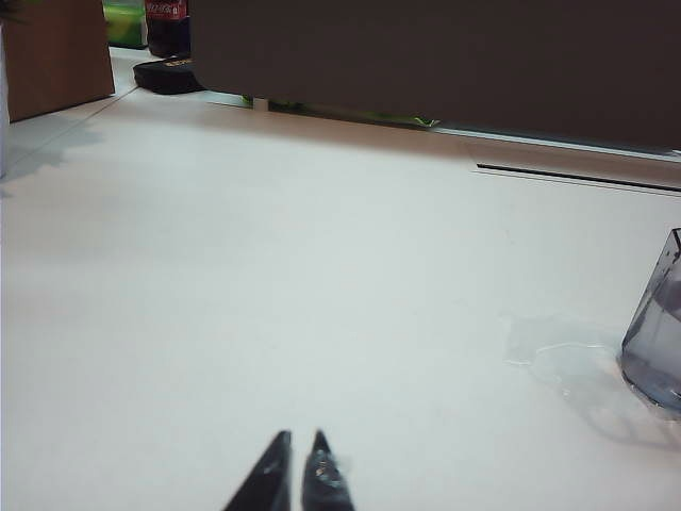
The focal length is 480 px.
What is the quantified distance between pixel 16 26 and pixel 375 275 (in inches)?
20.00

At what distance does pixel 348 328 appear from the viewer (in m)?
0.349

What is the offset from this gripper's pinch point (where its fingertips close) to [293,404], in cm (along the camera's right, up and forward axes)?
(-2.4, -4.9, 19.1)

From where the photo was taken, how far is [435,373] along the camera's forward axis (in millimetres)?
321

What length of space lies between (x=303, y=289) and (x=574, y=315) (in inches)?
8.64

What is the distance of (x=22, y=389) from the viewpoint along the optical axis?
0.895 feet

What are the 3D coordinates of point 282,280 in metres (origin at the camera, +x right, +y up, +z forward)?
(-0.054, -0.019, 0.388)

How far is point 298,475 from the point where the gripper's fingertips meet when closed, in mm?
171

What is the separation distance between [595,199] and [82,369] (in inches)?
22.86

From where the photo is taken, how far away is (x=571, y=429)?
29.4 centimetres

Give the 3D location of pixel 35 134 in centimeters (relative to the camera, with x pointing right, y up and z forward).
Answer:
(-37.5, 14.6, 57.9)

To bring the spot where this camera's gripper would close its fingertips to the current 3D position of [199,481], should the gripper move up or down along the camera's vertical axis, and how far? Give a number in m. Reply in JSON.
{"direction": "down", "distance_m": 0.073}

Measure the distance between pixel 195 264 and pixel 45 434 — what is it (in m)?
0.169

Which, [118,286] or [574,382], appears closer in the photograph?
[574,382]

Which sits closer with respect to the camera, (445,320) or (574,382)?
(574,382)

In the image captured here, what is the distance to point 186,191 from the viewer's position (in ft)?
1.644

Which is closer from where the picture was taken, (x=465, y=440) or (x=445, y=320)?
(x=465, y=440)

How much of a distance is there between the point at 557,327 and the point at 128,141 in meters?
0.524

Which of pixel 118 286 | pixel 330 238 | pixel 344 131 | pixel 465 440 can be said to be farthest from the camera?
pixel 344 131

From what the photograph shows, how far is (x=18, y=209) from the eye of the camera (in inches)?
17.11

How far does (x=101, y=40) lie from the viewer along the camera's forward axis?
669 millimetres

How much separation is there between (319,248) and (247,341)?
135 millimetres

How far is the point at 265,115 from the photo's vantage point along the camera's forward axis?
747 millimetres

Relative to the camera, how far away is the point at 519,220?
53.1cm

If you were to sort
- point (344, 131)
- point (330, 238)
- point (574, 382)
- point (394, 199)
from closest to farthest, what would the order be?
point (574, 382) < point (330, 238) < point (394, 199) < point (344, 131)

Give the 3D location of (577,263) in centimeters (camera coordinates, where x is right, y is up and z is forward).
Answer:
(21.9, -0.7, 46.6)

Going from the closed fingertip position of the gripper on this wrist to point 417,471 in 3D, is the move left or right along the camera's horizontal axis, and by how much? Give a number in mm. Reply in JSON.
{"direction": "right", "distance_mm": 45}
